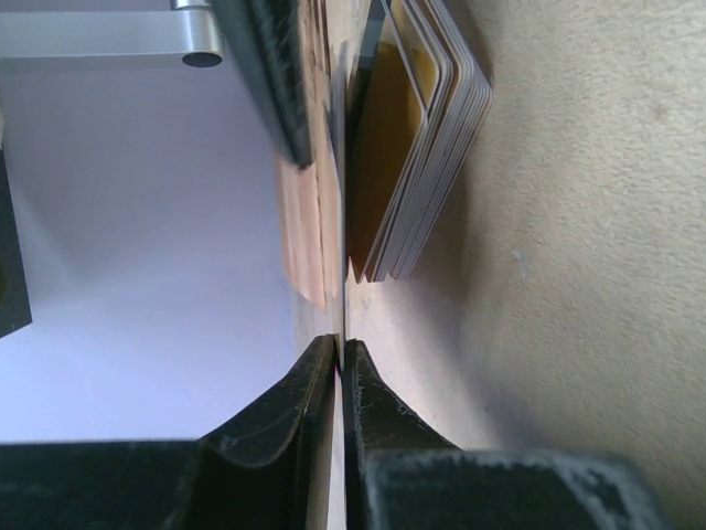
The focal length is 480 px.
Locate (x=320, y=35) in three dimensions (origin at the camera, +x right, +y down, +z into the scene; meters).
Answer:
(-0.017, -0.123, 0.255)

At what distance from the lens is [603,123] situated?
7.8 centimetres

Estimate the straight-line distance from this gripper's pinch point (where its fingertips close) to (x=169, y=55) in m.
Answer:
0.270

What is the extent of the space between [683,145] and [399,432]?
0.196 ft

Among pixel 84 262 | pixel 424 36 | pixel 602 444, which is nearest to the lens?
pixel 602 444

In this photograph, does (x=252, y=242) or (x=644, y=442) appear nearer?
(x=644, y=442)

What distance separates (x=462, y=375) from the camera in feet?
0.457

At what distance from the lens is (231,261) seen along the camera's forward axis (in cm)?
53.6

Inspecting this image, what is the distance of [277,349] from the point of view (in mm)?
574

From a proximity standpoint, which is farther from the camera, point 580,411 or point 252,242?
point 252,242

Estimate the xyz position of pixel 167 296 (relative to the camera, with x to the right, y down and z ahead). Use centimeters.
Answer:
(-20.4, 3.4, 52.4)

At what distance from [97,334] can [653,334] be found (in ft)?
1.800

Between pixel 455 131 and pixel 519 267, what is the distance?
3.7 centimetres

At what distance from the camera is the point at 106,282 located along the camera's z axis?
504 mm

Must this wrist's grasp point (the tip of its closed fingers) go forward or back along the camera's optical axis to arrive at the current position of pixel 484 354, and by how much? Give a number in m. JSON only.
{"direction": "back", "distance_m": 0.023}

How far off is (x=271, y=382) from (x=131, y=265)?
0.210 m

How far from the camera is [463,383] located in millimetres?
139

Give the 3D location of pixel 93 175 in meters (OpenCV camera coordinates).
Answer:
(-0.261, -0.090, 0.480)

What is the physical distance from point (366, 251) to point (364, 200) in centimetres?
1.7

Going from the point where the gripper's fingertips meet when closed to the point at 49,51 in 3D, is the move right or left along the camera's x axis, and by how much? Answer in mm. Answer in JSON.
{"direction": "left", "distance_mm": 189}

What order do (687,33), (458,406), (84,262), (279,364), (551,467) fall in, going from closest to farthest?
(551,467) → (687,33) → (458,406) → (84,262) → (279,364)

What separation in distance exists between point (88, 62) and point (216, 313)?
294 millimetres

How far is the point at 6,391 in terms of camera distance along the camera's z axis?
19.73 inches

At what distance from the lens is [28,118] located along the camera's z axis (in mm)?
457

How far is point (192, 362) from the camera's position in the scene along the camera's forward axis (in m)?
0.547

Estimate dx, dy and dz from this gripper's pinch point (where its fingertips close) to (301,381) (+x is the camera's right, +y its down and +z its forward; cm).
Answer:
(-0.7, 0.0, -4.6)

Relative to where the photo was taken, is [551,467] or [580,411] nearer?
[551,467]
